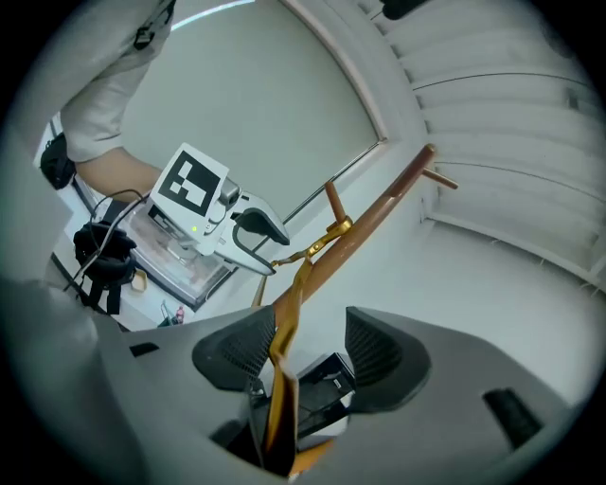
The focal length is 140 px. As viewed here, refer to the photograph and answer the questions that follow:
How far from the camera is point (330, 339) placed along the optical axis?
1187 mm

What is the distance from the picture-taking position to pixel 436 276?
105.3 cm

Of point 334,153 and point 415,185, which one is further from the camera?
point 415,185

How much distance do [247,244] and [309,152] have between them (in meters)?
0.754

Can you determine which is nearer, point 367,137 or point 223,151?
point 223,151

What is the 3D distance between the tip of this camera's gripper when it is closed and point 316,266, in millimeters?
99

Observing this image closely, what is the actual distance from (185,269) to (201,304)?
337 mm

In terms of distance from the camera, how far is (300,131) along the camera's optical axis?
2.693 ft

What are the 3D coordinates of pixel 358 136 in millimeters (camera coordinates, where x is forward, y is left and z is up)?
(1007, -426, 841)

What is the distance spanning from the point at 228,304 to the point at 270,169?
0.864m

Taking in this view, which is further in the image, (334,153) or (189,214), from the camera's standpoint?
(334,153)

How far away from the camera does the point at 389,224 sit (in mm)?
1168

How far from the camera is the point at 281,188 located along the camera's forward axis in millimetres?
903

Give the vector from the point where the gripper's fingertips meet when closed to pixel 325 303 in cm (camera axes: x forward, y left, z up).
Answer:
(100.4, -15.7, -48.7)

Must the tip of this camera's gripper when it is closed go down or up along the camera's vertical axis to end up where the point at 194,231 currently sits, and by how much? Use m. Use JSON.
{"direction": "up", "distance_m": 0.059}

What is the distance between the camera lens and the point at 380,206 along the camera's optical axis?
0.215 m

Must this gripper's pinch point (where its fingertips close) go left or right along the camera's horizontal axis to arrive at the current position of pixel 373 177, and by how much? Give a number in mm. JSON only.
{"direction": "right", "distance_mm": 477}

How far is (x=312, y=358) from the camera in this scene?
1.131 m

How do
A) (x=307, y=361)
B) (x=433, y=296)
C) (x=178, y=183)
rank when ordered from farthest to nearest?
(x=307, y=361) > (x=433, y=296) > (x=178, y=183)

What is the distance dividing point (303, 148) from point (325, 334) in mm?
1606

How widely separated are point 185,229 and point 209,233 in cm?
4.4

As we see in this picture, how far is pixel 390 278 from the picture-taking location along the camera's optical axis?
4.353 feet

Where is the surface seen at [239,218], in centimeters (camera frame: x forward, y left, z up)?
(18.9, 9.6, 2.8)

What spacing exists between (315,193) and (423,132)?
121.0cm

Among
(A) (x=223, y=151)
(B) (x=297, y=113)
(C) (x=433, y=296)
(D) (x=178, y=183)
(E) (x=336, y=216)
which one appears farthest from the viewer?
(C) (x=433, y=296)

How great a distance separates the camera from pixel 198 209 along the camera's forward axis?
12.0 centimetres

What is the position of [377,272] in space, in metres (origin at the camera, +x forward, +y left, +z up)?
(1.323, -0.701, -0.342)
